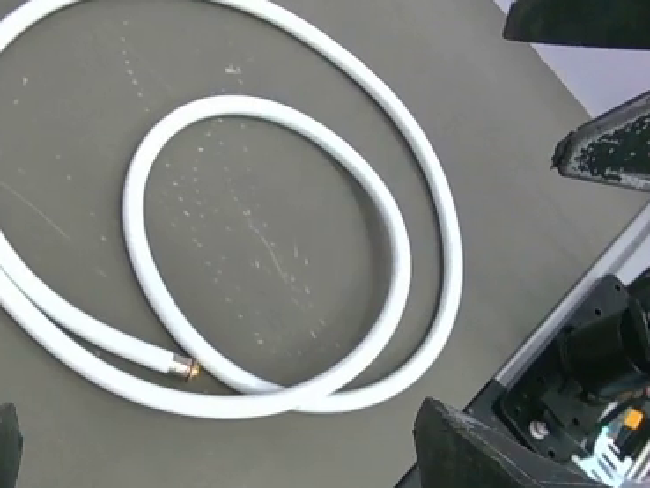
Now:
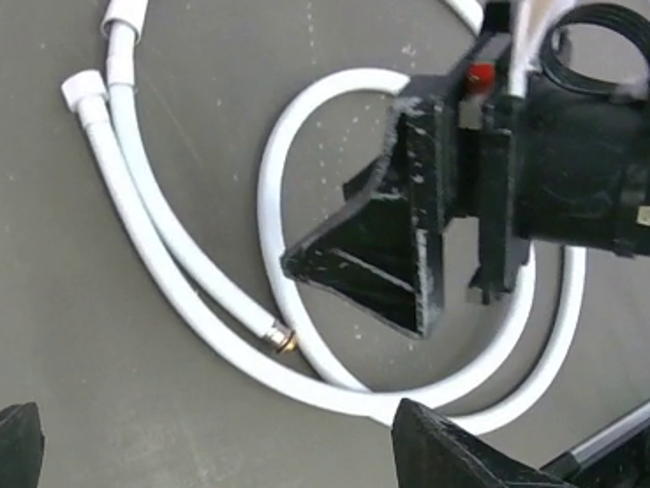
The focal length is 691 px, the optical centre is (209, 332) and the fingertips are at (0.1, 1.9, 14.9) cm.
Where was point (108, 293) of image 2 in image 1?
[14, 380]
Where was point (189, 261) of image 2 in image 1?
[79, 328]
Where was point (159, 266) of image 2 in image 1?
[53, 342]
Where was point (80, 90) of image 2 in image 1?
out of view
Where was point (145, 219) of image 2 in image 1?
[28, 304]
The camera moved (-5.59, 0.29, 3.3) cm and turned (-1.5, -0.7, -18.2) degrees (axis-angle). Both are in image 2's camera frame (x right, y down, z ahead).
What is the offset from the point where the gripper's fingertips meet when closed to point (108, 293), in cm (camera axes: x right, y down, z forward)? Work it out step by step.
Match in image 1: (14, 380)
Lens distortion: small
Without the rotation = (14, 380) rotated by (1.5, 0.7, 18.2) degrees = (21, 300)
Shift in x = 21 - 108 = -87 px
Pixels from centre = 21 - 209 = -188 px
Depth = (focal length · move right - pixels from centre · move ahead) / shift = (691 · (-5.59) - (-188) · 3.3) / (-87) = (-3862.69 - (-620.4)) / (-87) = -3242.29 / (-87) = 37.3 cm
Right of the camera = (x - centre x) · depth / focal length = (108 - 209) · 37.3 / 691 = -5.5 cm
Down from the camera = (y - centre y) · depth / focal length = (293 - 332) · 37.3 / 691 = -2.1 cm
Offset = (right, down, depth) - fingertips = (-5.5, -2.1, 37.3) - (0.1, 1.9, 14.9) = (-5.6, -4.0, 22.4) cm
Between the fingers? no
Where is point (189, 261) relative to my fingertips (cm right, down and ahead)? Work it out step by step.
Match in image 1: (79, 328)
Lens distortion: small
Without the rotation = (79, 328) rotated by (1.5, 0.7, 18.2) degrees = (98, 271)
Shift in x = 98 - 189 = -91 px
Pixels from centre = 98 - 209 = -111 px
Depth = (focal length · move right - pixels from centre · move ahead) / shift = (691 · (-5.59) - (-111) · 3.3) / (-91) = (-3862.69 - (-366.3)) / (-91) = -3496.39 / (-91) = 38.4 cm
Right of the camera = (x - centre x) · depth / focal length = (189 - 209) · 38.4 / 691 = -1.1 cm
Down from the camera = (y - centre y) · depth / focal length = (261 - 332) · 38.4 / 691 = -3.9 cm
Offset = (right, down, depth) - fingertips = (-1.1, -3.9, 38.4) - (0.1, 1.9, 14.9) = (-1.2, -5.8, 23.5) cm
Between the fingers? no
